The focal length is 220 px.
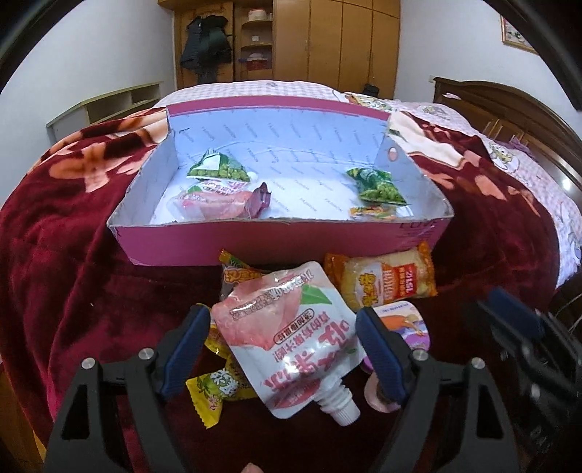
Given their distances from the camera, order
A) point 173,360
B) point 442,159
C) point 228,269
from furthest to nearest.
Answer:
point 442,159 → point 228,269 → point 173,360

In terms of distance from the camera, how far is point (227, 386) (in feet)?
0.350

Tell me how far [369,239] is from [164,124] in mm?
481

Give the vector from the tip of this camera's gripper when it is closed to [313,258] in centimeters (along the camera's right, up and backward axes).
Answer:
(2.4, 2.7, -3.0)

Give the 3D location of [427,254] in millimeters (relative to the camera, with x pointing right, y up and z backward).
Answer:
(128, -5, -163)

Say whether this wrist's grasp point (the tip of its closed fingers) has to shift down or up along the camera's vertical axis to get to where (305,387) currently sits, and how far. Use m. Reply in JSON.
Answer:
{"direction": "down", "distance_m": 0.039}

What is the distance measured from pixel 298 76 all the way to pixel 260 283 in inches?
112.68

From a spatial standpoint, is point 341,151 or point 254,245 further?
point 341,151

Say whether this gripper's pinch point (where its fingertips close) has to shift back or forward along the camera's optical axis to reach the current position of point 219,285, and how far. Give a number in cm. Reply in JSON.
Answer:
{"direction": "forward", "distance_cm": 3.0}

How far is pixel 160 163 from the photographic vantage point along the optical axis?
207 millimetres

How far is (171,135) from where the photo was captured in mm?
220

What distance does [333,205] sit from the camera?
21.6 centimetres

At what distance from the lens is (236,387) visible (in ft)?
0.352

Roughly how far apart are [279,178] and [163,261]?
0.506 ft

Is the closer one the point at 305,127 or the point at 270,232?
the point at 270,232

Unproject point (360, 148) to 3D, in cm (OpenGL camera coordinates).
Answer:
(10.5, 13.2, -26.0)

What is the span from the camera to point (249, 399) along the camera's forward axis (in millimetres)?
112

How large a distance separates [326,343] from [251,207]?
0.104 meters

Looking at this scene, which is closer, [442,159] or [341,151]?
[341,151]

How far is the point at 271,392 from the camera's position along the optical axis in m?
0.091

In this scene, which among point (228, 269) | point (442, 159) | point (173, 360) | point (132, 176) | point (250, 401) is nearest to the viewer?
point (173, 360)

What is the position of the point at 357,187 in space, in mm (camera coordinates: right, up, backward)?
(88, 70, -240)

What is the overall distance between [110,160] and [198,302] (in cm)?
33.4

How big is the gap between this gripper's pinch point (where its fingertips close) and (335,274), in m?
0.048

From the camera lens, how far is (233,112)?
215 millimetres

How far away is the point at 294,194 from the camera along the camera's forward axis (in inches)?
8.84

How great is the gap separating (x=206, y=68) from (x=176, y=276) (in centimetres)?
331.7
